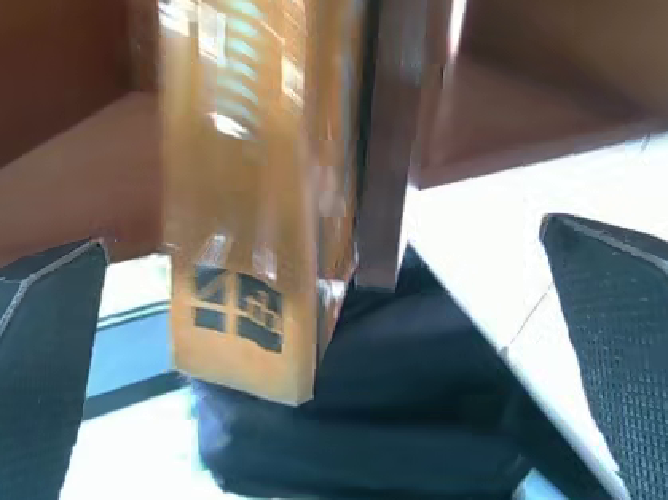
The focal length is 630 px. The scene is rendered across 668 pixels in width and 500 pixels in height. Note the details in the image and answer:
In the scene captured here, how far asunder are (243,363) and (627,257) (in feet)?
0.196

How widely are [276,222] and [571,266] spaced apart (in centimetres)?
4.6

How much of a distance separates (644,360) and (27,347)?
7.5 centimetres

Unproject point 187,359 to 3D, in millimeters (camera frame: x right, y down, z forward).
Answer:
(-26, 19, 110)

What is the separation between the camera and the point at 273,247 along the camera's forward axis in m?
0.096

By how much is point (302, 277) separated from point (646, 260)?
47 millimetres

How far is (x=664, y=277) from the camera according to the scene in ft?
0.262

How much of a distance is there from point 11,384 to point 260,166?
0.143ft

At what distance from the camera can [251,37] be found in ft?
0.269

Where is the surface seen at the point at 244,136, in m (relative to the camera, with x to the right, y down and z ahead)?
(-0.013, -0.016, 0.089)

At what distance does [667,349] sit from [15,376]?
75mm

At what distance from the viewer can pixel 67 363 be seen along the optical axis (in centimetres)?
8.4

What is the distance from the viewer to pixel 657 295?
3.16 inches

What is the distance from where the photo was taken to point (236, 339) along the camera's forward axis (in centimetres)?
10.4

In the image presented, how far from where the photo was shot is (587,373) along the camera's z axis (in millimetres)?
98

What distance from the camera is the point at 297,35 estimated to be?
3.21 inches

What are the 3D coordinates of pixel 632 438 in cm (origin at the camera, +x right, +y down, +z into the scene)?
(3.8, 2.4, 8.6)

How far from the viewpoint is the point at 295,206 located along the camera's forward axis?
0.305ft
